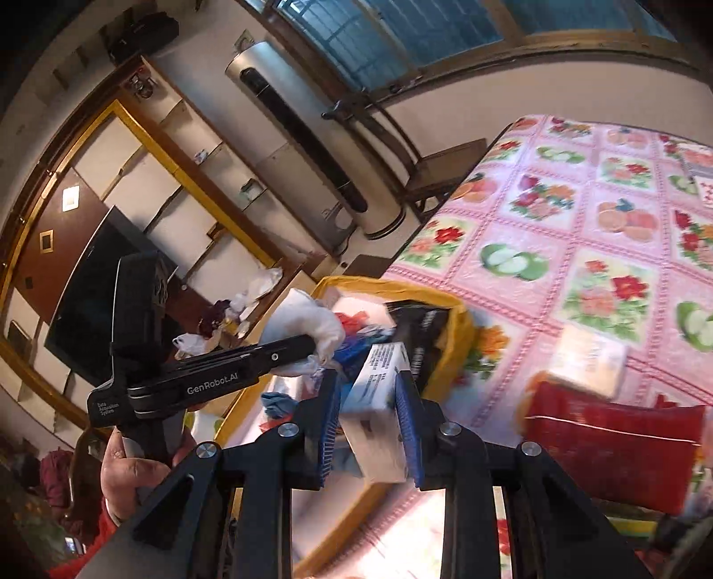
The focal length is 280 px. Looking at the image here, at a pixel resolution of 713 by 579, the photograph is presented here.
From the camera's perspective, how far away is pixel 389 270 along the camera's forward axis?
1.287 feet

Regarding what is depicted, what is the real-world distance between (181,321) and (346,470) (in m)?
2.014

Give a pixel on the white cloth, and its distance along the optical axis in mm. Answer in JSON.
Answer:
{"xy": [307, 320], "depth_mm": 231}

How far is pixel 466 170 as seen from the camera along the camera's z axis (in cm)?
100.5

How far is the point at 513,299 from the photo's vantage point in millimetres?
255

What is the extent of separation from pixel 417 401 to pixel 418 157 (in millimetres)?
1505

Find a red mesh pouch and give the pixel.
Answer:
[610,450]

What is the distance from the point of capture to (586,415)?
0.135 metres

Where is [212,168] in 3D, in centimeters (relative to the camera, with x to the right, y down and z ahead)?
(-107.3, -98.3, 155.5)

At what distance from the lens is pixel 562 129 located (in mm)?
340

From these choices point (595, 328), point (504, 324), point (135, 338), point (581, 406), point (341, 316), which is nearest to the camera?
point (135, 338)

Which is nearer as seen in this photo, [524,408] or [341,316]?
[524,408]

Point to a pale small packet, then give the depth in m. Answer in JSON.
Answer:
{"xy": [588, 356], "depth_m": 0.160}

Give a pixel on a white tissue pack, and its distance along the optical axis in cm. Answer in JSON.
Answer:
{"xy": [379, 423], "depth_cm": 11.7}

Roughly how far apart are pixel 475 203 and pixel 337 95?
1820 mm

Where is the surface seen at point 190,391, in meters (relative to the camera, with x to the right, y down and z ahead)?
(-0.097, 0.048, 0.127)

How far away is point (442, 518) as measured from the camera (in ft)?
0.548

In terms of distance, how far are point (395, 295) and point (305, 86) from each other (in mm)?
1833

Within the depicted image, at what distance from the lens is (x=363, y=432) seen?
0.119m

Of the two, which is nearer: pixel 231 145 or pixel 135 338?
pixel 135 338

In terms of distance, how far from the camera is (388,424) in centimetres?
11.8
